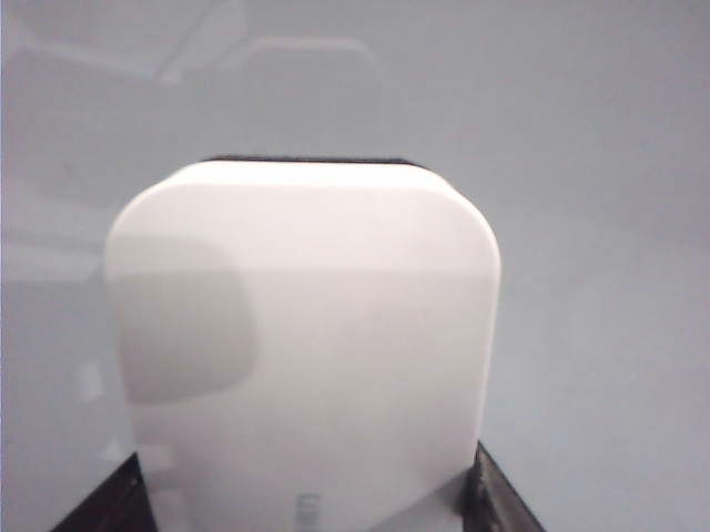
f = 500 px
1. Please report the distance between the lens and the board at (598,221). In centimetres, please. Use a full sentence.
The picture puts the board at (598,221) at a depth of 17.5 cm.
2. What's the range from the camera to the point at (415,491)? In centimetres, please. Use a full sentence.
The point at (415,491) sits 8.6 cm from the camera.
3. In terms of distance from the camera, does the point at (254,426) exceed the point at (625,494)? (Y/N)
N.
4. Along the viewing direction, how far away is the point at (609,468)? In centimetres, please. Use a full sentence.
The point at (609,468) appears at a camera distance of 23.1 cm.
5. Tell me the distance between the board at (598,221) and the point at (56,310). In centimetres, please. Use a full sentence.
The board at (598,221) and the point at (56,310) are 18.1 cm apart.
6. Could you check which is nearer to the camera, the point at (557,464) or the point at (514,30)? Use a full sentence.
Between the point at (557,464) and the point at (514,30), the one that comes first in depth is the point at (514,30).
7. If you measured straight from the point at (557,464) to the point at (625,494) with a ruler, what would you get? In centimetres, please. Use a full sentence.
The direct distance between the point at (557,464) and the point at (625,494) works out to 4.5 cm.
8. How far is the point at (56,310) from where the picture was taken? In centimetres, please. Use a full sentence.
Along the camera's viewing axis, the point at (56,310) is 16.0 cm out.
